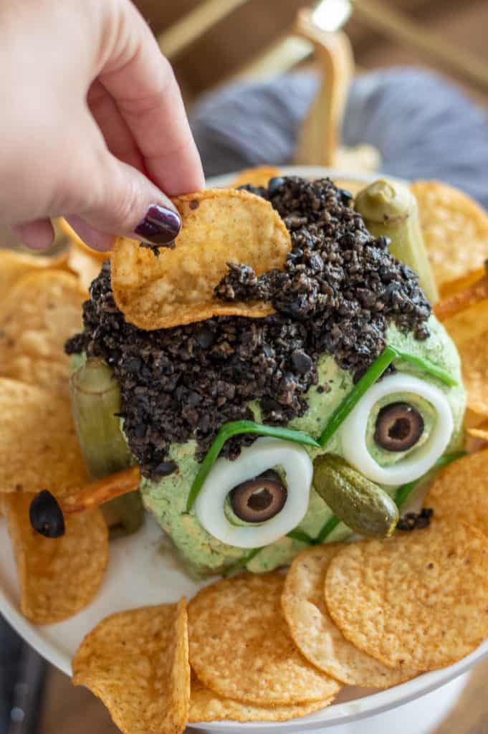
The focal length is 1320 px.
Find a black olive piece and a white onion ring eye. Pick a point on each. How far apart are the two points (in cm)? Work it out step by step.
Black olive piece: pixel (259, 497), depth: about 41.6 cm
White onion ring eye: pixel (247, 471), depth: about 40.9 cm
Gap in the image plane: about 1.0 cm
Depth gap = 41.6 - 40.9 = 0.7 cm
Straight-line distance = sqrt(gap in the image plane^2 + depth gap^2) = sqrt(1.0^2 + 0.7^2) = 1.2 cm
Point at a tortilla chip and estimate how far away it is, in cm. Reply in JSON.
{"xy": [200, 261], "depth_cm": 39.5}
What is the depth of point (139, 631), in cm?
43.4
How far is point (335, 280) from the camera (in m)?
0.406
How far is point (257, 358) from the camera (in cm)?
39.8
